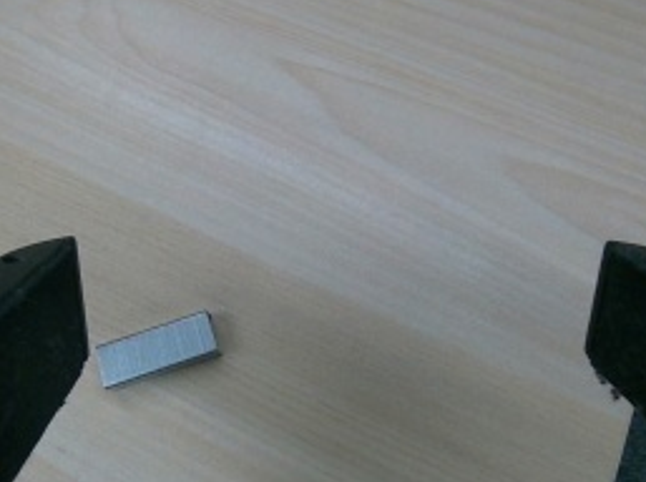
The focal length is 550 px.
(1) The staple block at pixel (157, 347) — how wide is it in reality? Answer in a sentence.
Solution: The staple block at pixel (157, 347) has a width of 0.5in.
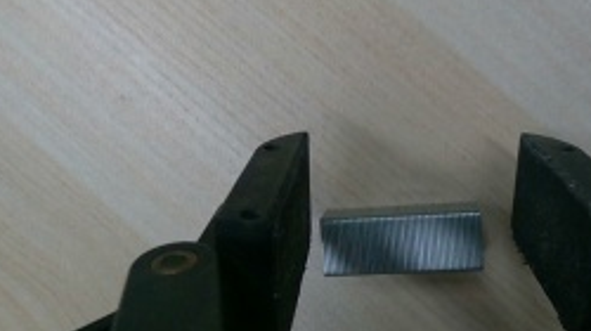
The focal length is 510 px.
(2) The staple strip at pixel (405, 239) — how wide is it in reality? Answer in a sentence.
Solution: The staple strip at pixel (405, 239) has a width of 0.5in.
